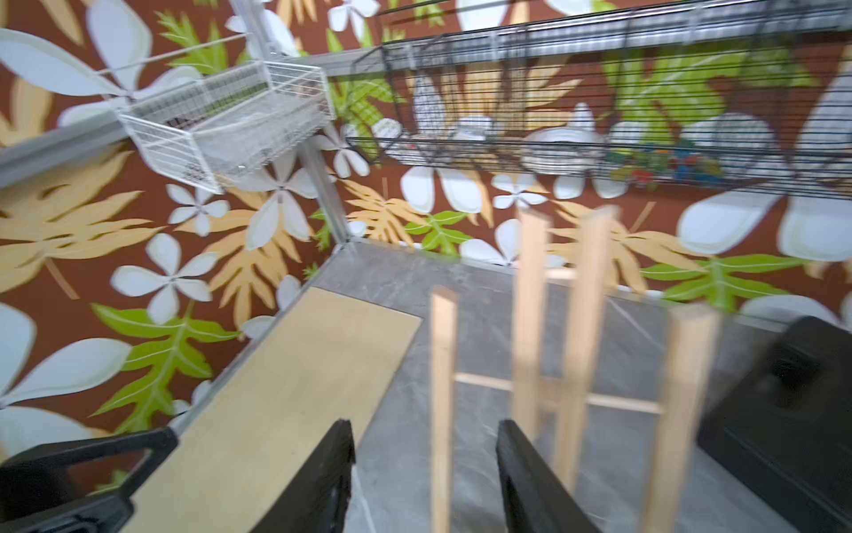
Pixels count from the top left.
Query: am I lined up on the easel to within 0.05m
(Y/N)
Result: N.
Query: How far in the gripper's pointing direction does the easel lie beyond the fingertips?
Result: About 0.070m.
